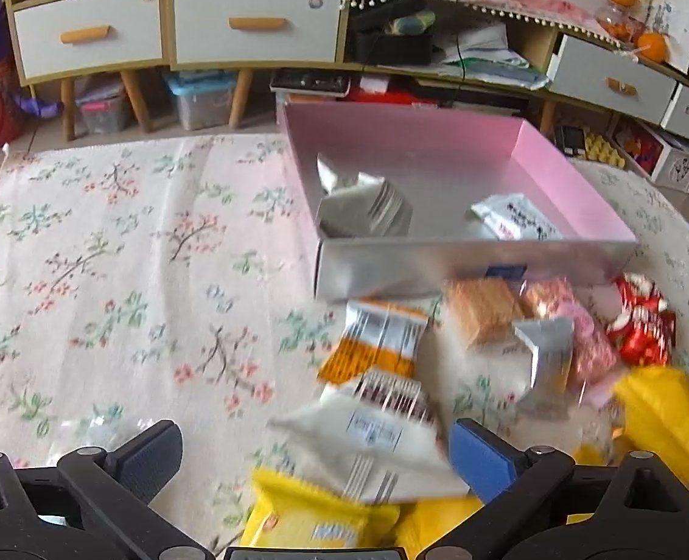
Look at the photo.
What's the distance to the surface at (610,41) from the camera position? Round it.
Answer:
I'd say 95 cm.
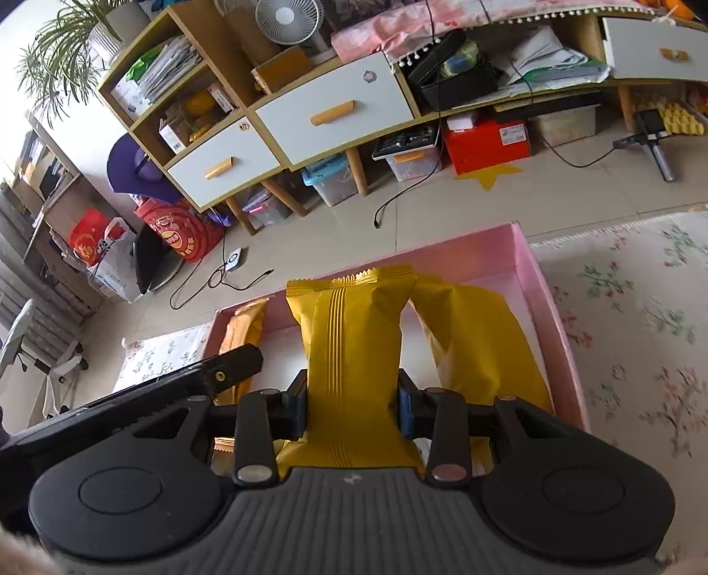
What's the distance to the surface at (270,54) from the camera position? Round it.
Answer:
I'd say 70 cm.
